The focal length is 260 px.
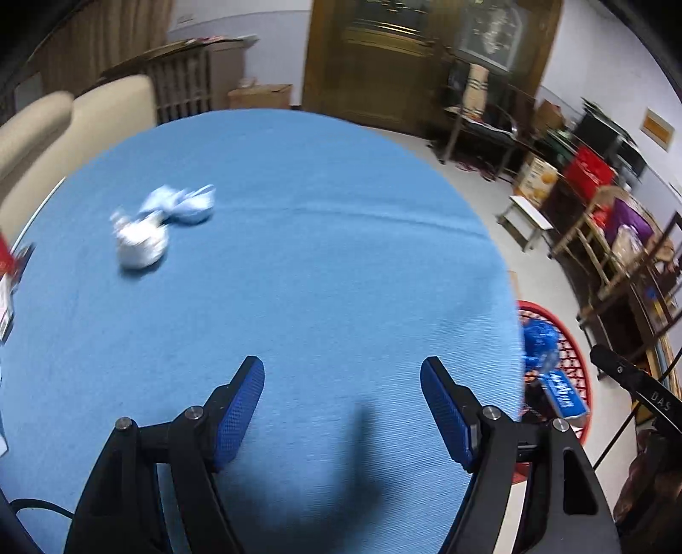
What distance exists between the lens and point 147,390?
13.9cm

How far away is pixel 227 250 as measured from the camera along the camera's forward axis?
0.221 metres

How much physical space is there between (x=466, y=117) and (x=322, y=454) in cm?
218.8

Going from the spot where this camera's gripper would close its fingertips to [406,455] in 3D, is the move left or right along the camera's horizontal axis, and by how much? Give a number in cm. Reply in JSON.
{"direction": "right", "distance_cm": 4.3}

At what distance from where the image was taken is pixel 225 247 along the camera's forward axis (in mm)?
223

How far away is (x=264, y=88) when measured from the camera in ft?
5.264

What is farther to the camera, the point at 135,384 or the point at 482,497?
the point at 135,384

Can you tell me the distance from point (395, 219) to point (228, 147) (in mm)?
299

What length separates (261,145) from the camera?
36.0 centimetres

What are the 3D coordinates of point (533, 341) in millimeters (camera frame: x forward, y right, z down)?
(275, 259, 65)

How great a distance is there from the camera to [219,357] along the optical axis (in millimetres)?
164

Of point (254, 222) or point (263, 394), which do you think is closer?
point (263, 394)

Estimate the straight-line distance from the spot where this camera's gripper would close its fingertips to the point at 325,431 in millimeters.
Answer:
54

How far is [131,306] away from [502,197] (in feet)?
7.467

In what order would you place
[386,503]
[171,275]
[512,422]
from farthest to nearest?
[171,275], [386,503], [512,422]

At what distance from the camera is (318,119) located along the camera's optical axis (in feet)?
1.526

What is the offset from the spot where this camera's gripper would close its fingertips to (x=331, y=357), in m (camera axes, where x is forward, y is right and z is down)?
(0.046, -0.005, 0.010)

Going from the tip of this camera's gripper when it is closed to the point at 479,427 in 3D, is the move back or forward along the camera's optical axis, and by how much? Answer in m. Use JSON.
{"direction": "back", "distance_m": 0.065}

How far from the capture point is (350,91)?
189.1 centimetres

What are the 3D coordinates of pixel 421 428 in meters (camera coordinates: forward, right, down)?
(0.152, 0.055, 0.091)

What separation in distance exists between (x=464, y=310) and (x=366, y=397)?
0.385 ft

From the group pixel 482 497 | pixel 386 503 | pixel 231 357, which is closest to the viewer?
pixel 482 497

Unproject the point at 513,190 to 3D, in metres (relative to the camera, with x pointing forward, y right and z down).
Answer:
(1.847, 1.563, -0.916)

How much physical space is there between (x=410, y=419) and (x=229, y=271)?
0.181 metres

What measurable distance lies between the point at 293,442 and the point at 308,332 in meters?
0.078

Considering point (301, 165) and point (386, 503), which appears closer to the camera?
point (386, 503)

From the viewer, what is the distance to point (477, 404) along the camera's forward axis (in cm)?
7.6
